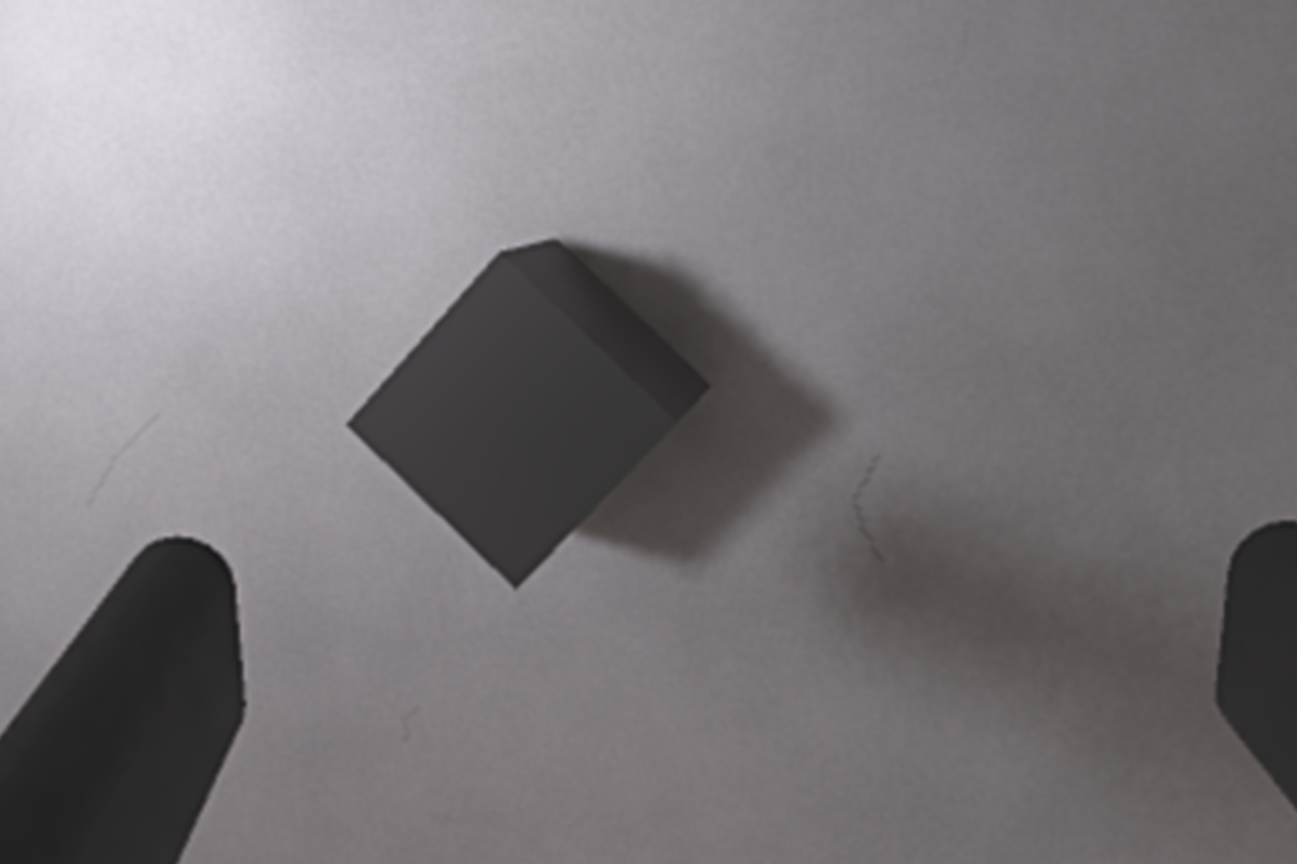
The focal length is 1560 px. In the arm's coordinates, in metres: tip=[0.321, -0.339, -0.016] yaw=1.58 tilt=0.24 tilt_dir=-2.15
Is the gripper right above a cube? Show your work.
Cube: pixel (528, 405)
Going straight down, the gripper lands at: (803, 461)
Error right in the picture ≈ -0.029 m
Error up in the picture ≈ 0.011 m
Picture right, in the arm's axes = (cos(yaw), sin(yaw)) = (cos(1.58), sin(1.58)) = (-0.009, 1.000)
Picture up, in the arm's axes = (-sin(yaw), cos(yaw)) = (-1.000, -0.009)
Move = error right × picture right + error up × picture up = -0.029 × (-0.009, 1.000) + 0.011 × (-1.000, -0.009) = (-0.011, -0.029) m
New position = tip + move = (0.321, -0.339) + (-0.011, -0.029) = (0.310, -0.368) m
Distance to move = √((-0.011)² + (-0.029)²) = 0.031 m
Lined up (within 0.02 m)? 0.031 ≥ 0.02, so no
